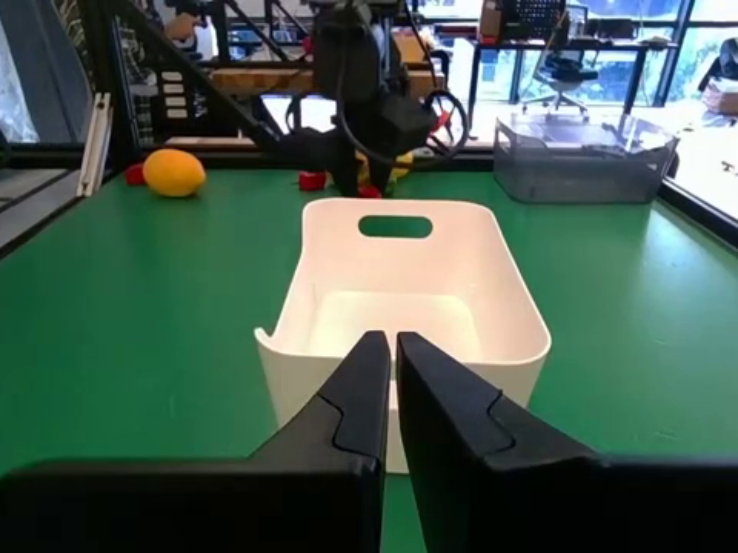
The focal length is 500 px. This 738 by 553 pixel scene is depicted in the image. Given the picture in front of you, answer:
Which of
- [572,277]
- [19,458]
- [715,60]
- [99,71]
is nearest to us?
[19,458]

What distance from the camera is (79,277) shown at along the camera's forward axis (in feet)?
1.425

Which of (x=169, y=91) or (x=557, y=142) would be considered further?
(x=169, y=91)

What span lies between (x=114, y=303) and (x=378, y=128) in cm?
28.6

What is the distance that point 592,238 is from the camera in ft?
1.748

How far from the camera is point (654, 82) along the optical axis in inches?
131.21

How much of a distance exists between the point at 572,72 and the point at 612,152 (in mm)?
2590

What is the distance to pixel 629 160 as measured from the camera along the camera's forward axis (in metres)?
0.583

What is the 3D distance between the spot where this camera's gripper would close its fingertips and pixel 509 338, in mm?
197

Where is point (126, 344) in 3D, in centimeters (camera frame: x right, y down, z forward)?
(-17.4, 4.9, 35.2)

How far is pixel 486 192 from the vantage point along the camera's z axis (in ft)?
2.138

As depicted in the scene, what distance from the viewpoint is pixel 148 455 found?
267 mm

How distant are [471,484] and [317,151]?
45.6cm

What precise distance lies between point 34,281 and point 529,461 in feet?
1.578

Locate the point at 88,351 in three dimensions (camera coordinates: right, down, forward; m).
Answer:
(-0.198, 0.053, 0.343)

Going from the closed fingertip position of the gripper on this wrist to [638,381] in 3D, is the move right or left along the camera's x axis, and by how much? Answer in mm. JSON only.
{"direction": "right", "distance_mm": 171}

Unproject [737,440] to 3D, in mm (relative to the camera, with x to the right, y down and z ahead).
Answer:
(213, 95, 292)

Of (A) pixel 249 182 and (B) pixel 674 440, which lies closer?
(B) pixel 674 440

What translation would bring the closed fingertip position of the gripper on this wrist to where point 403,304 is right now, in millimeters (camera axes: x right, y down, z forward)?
(20, 4, 295)

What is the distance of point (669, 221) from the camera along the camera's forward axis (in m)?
0.576

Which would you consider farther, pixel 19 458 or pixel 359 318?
pixel 359 318

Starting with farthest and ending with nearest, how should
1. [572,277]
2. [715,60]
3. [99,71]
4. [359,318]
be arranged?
1. [715,60]
2. [99,71]
3. [572,277]
4. [359,318]

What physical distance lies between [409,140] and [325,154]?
0.084 m

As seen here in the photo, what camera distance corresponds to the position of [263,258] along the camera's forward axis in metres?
0.473

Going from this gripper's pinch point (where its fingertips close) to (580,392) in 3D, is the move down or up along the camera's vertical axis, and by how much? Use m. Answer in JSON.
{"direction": "down", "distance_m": 0.055}

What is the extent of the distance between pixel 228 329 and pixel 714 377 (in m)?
0.341

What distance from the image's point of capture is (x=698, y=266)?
0.481 m
